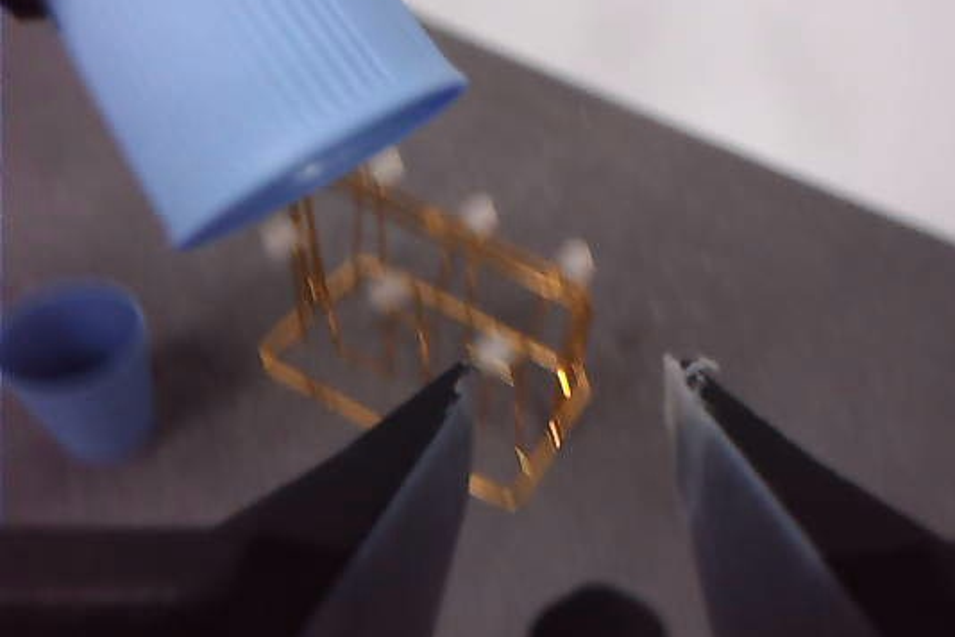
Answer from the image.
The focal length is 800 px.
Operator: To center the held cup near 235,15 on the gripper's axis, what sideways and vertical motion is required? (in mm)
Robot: It's 91 mm left and 47 mm up.
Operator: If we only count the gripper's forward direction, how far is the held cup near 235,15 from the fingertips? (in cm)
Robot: The held cup near 235,15: 10.2 cm.
